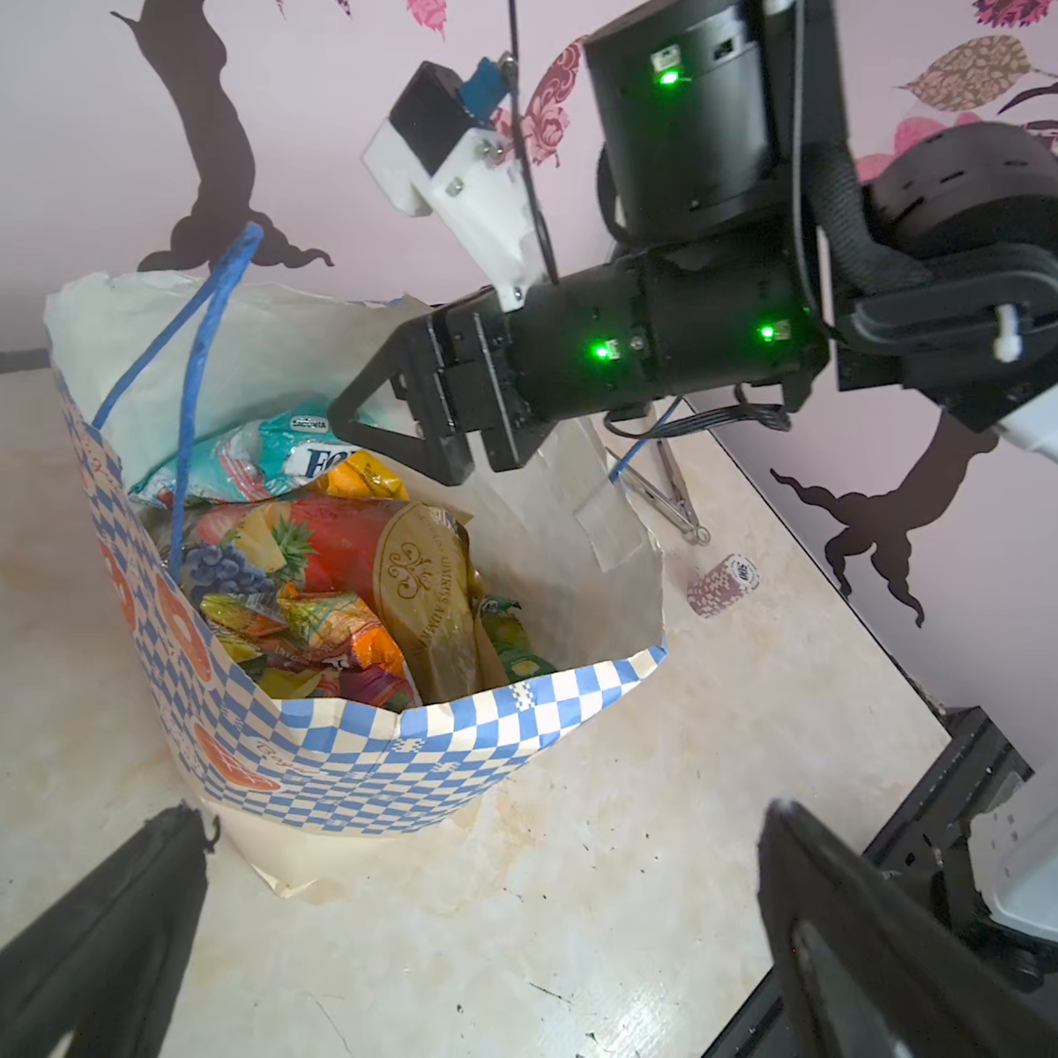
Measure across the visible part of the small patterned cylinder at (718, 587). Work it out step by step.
Physical span ≈ 7.6 cm
Endpoints: (691, 607), (752, 564)
Apparent span = sqrt((752 - 691)^2 + (607 - 564)^2) = 75 px
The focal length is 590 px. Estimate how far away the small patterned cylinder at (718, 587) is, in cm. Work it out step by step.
Distance from the camera = focal length * physical span / apparent span = 590 * 7.6 / 75 = 59.8 cm
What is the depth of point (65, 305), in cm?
25.9
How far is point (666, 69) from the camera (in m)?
0.174
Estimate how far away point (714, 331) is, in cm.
21.4
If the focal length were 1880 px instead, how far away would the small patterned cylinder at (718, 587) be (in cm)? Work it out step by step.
Distance from the camera = focal length * physical span / apparent span = 1880 * 7.6 / 75 = 190.5 cm
